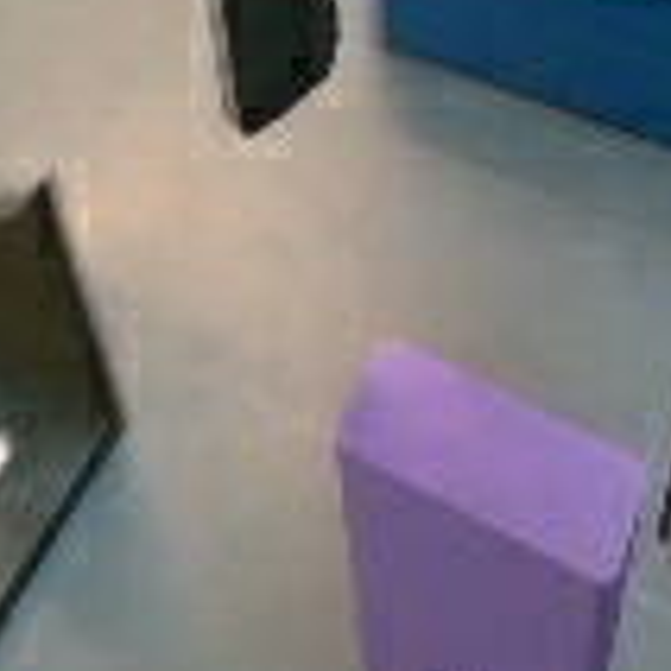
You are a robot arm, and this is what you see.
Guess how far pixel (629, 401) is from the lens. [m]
0.297 metres, roughly.
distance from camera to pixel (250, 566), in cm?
28.0 centimetres.
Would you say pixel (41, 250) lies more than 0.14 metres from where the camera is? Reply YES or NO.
YES
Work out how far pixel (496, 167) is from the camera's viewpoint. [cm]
35.4 centimetres, roughly.
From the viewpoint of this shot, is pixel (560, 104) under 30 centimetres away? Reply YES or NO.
NO
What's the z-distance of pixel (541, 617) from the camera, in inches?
6.7 inches, roughly.
